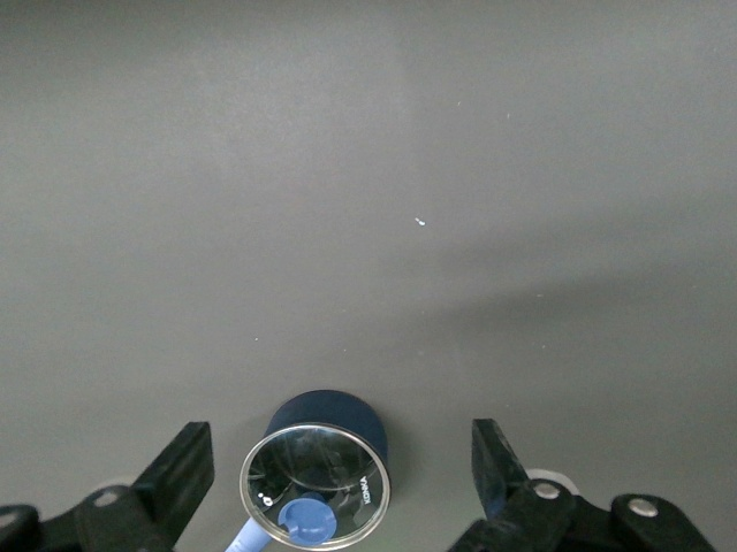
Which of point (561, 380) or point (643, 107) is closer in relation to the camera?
point (643, 107)

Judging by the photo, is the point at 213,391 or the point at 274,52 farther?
the point at 213,391

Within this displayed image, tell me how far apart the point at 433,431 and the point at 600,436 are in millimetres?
214

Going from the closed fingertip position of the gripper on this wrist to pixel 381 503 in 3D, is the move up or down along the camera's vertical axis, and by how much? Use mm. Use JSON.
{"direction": "down", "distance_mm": 193}

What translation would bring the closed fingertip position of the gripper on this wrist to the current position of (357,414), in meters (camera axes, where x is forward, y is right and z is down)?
(0.368, -0.007, 0.098)

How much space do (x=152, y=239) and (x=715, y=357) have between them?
27.01 inches

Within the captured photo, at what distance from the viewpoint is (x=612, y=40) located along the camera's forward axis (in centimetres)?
44.4

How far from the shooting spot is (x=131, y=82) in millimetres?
475

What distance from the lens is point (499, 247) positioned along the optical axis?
50.7 cm

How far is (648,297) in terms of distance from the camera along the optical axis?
1.690 ft

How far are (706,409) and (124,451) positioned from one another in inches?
29.95

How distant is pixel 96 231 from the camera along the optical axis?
52.2 centimetres

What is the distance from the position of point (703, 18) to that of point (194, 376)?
2.243 feet

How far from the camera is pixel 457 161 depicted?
0.483 m

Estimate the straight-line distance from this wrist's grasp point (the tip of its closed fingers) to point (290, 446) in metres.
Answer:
0.374

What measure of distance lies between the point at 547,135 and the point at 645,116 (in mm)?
101

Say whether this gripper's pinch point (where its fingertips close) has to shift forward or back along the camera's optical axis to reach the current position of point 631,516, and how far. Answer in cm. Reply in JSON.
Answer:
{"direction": "back", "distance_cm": 7.1}

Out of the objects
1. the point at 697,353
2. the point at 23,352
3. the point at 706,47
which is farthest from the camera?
the point at 23,352

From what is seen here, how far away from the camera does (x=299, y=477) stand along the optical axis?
0.527 metres

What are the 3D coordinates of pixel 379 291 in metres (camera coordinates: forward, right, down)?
(0.527, 0.008, 0.013)

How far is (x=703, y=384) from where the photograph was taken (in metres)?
0.543

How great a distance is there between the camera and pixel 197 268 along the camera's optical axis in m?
0.529

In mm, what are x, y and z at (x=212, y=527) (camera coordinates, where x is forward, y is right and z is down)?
(635, -229, 354)

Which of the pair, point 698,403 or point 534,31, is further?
point 698,403

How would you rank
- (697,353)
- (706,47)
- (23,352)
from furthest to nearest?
(23,352) → (697,353) → (706,47)

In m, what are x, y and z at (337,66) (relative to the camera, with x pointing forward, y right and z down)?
(0.461, -0.036, -0.223)

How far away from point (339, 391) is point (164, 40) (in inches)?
17.39
